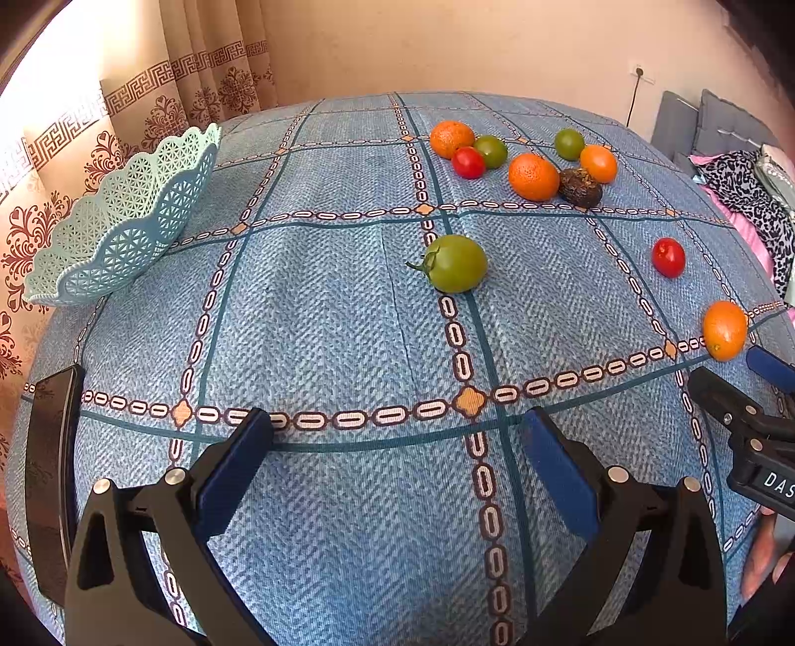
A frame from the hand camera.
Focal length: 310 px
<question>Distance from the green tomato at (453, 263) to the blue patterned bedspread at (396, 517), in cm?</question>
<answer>10.6 cm.</answer>
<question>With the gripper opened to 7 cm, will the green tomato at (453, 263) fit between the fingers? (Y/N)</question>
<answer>Y.</answer>
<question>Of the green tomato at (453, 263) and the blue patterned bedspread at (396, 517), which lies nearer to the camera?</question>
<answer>The blue patterned bedspread.</answer>
